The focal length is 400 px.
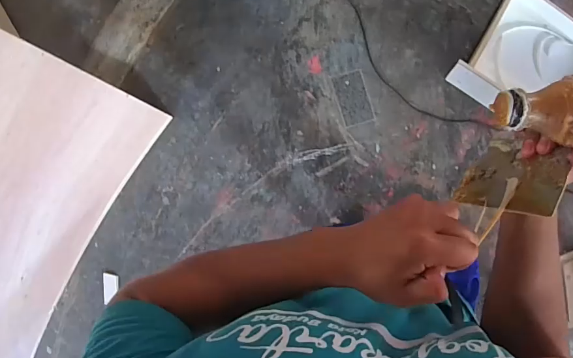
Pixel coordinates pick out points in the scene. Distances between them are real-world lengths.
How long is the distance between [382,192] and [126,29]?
121.1 centimetres

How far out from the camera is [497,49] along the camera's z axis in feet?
4.34

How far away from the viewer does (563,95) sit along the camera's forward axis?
0.25 m

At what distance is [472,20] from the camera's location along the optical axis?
140.8 cm

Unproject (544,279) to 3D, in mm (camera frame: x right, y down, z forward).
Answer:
(263, 107, 344)

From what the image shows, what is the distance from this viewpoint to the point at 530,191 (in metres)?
0.29

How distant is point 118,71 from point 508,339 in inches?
63.59

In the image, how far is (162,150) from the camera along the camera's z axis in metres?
1.61

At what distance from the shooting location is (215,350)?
271 mm

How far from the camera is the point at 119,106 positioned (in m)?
1.34

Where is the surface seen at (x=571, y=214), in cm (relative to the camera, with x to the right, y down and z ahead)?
(111.8, 14.7, 129.6)

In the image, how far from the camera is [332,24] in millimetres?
1488

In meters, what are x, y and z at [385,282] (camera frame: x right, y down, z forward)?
(0.078, 0.084, 0.309)

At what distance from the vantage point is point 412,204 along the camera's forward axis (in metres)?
0.33

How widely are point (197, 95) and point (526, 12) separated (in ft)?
4.66
